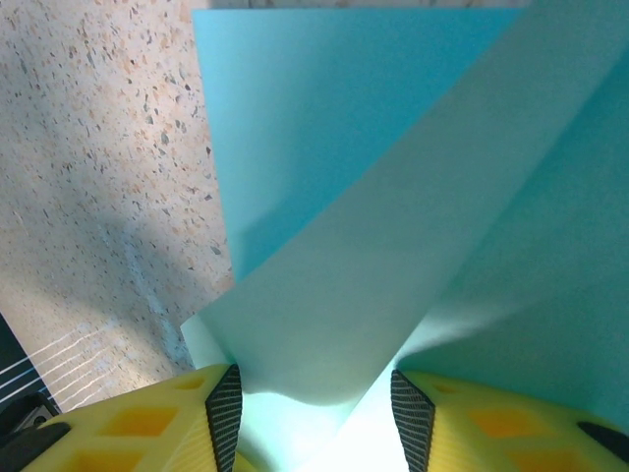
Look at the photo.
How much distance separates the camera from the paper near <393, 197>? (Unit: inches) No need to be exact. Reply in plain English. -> The z-distance from the camera to the paper near <393, 197> is 3 in.
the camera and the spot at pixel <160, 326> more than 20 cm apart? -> No
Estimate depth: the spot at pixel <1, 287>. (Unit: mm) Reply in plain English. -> The spot at pixel <1, 287> appears at a camera distance of 412 mm.
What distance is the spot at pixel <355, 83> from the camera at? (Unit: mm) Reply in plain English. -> In this image, the depth of the spot at pixel <355, 83> is roughly 66 mm.
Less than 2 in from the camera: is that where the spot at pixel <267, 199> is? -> No
